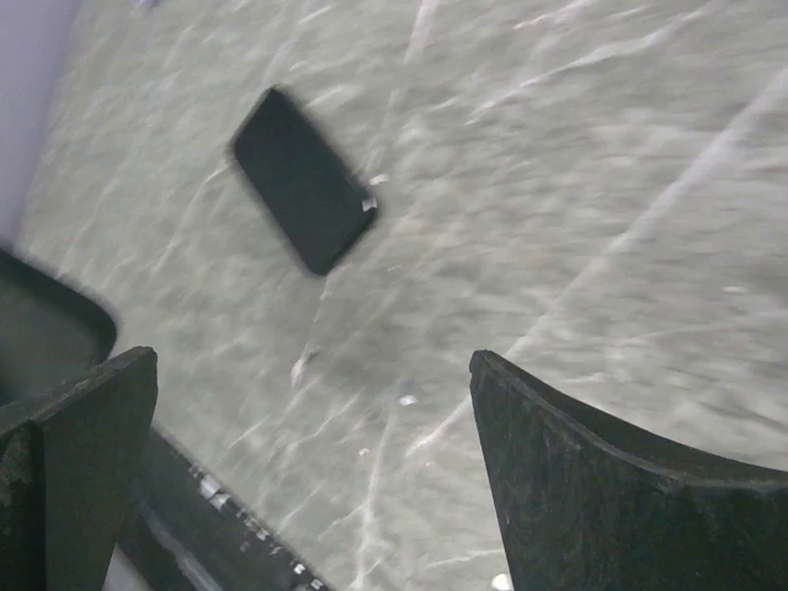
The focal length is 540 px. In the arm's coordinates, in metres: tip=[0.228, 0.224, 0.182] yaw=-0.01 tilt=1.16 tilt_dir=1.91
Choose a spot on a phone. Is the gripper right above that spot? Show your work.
Phone: at (317, 200)
Going straight down, the gripper lands at: (523, 371)
Error right in the picture ≈ -0.134 m
Error up in the picture ≈ 0.120 m
Picture right, in the arm's axes = (cos(yaw), sin(yaw)) = (cos(-0.01), sin(-0.01)) = (1.000, -0.010)
Picture up, in the arm's axes = (-sin(yaw), cos(yaw)) = (0.010, 1.000)
Move = error right × picture right + error up × picture up = -0.134 × (1.000, -0.010) + 0.120 × (0.010, 1.000) = (-0.133, 0.121) m
New position = tip + move = (0.228, 0.224) + (-0.133, 0.121) = (0.095, 0.345) m
Distance to move = √((-0.133)² + 0.121²) = 0.180 m
Lined up (within 0.02 m)? 0.180 ≥ 0.02, so no
